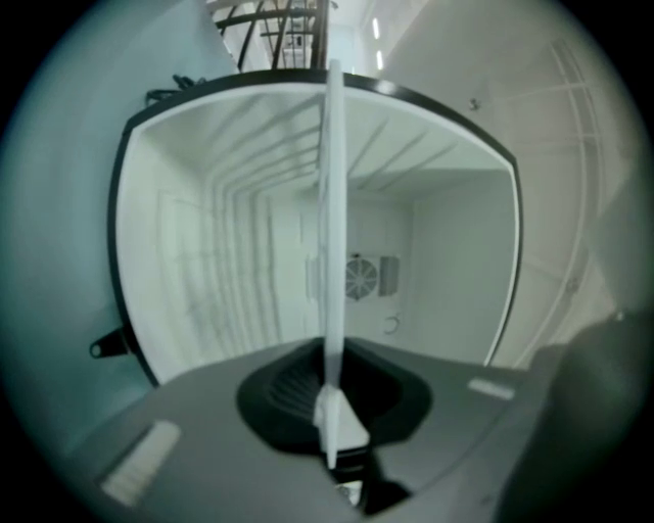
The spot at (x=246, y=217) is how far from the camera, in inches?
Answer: Close to 9.8 inches.
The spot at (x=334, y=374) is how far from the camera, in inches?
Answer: Close to 3.4 inches.
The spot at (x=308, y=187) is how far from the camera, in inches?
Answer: Close to 9.5 inches.
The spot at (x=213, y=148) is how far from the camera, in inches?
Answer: Close to 4.2 inches.
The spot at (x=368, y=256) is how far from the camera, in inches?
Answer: Close to 11.7 inches.
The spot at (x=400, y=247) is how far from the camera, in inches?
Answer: Close to 12.0 inches.
